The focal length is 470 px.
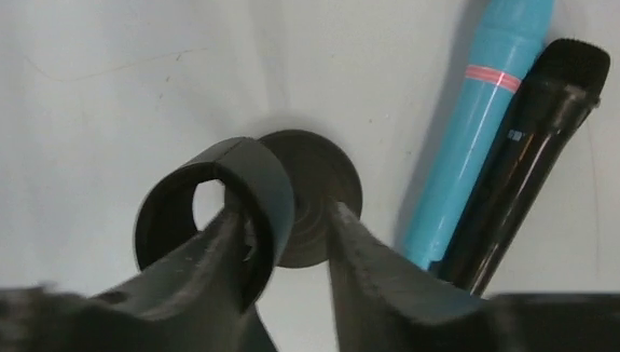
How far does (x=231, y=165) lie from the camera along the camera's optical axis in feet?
0.432

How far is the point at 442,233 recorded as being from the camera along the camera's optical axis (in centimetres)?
34.1

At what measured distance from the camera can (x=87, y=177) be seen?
0.392 meters

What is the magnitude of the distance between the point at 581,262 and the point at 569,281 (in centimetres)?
1.7

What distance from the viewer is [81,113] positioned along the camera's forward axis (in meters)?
0.385

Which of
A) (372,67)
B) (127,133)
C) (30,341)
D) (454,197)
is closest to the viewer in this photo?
(30,341)

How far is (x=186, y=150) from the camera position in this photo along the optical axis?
1.248ft

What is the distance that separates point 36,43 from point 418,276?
410mm

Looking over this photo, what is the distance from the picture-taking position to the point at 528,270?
1.199ft

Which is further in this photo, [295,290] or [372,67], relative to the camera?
[295,290]

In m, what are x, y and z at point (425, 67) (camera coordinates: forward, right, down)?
(0.354, 0.087, -0.082)

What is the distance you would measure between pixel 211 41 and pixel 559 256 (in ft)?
1.041

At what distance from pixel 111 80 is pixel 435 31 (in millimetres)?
264

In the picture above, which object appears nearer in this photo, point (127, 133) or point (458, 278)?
point (458, 278)

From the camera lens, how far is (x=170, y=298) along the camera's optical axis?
0.074m

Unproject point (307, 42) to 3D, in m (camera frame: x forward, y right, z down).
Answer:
(0.360, -0.002, -0.104)

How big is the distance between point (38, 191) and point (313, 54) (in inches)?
10.58

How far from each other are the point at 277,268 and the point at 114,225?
146 millimetres

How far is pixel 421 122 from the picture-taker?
0.359 metres

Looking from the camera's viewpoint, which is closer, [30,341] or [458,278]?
[30,341]

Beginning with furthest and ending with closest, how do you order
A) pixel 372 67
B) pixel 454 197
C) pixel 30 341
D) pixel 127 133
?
1. pixel 127 133
2. pixel 372 67
3. pixel 454 197
4. pixel 30 341

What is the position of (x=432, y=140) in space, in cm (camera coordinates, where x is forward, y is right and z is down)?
(36.0, 9.4, -2.7)

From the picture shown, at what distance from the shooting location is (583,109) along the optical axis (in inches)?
12.14
